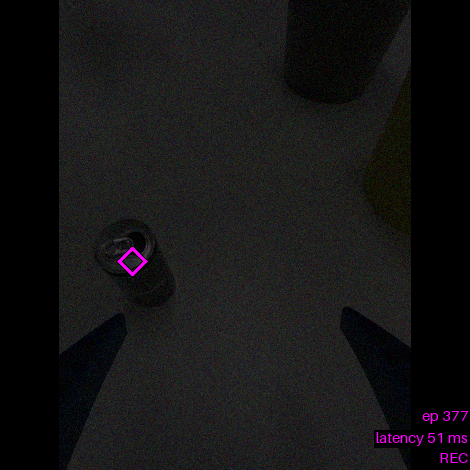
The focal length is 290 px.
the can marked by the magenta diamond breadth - 5.1 centimeters
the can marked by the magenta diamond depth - 23.8 centimeters
